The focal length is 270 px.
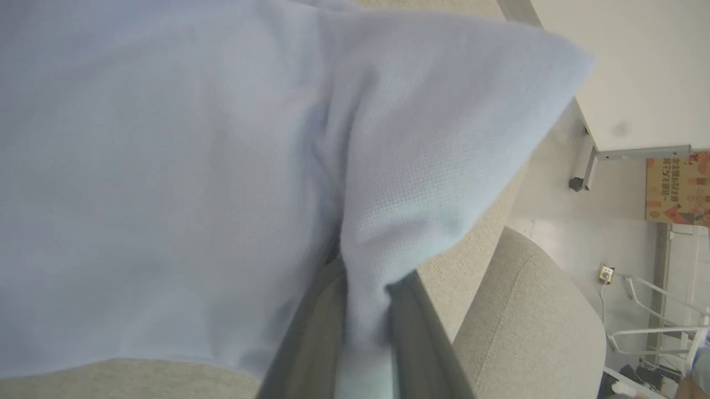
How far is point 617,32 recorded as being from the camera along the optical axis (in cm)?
74.4

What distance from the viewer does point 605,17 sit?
0.724 metres

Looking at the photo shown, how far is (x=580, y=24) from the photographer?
773mm

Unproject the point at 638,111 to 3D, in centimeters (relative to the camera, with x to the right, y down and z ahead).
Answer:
(101.3, -31.2, 93.9)

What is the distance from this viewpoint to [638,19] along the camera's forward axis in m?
0.685

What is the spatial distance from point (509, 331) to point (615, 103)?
1075 millimetres

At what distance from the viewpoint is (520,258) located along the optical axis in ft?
1.366

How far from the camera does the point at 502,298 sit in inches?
15.07

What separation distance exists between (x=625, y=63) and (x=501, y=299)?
94.7 cm

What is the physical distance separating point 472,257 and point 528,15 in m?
0.929

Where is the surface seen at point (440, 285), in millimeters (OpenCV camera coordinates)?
(77, 78, 247)

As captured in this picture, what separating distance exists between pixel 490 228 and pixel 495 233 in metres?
0.010

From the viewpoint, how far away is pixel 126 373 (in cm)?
13.1

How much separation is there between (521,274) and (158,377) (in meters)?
0.441

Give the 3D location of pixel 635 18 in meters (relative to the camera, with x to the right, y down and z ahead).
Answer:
(0.754, -0.487, 0.689)

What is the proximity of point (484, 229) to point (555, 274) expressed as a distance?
0.893 ft

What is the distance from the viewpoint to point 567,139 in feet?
4.073

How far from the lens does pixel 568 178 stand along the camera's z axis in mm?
1249
